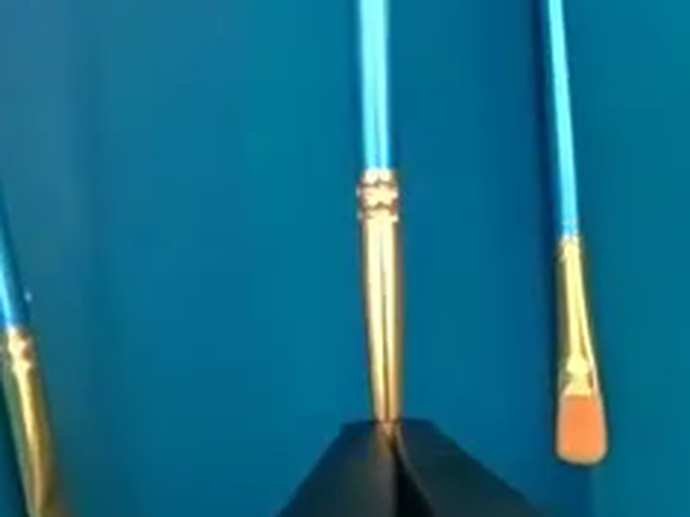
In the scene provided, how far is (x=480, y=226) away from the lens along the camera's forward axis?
22.7 centimetres

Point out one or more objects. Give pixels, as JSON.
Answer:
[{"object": "brush", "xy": [369, 80]}]

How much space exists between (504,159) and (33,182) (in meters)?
0.112

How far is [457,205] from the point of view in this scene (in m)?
0.225

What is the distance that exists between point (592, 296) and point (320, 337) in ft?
0.239

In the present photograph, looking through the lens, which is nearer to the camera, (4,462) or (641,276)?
(4,462)

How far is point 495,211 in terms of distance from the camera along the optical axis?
0.755 feet

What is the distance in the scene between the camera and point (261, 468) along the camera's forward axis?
19.5 cm

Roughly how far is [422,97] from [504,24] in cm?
3.2

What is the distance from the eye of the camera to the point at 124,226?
18.7 cm

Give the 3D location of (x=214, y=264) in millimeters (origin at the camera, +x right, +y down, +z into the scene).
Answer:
(-27, 1, 195)

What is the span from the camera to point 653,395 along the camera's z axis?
0.230 m

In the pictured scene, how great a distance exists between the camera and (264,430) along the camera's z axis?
0.645ft

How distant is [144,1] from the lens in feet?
0.634

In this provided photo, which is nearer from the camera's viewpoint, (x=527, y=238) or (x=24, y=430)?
(x=24, y=430)

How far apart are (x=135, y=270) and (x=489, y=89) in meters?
0.099

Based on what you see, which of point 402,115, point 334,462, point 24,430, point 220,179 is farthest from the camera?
point 402,115

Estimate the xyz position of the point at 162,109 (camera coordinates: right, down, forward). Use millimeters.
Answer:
(-37, -30, 193)
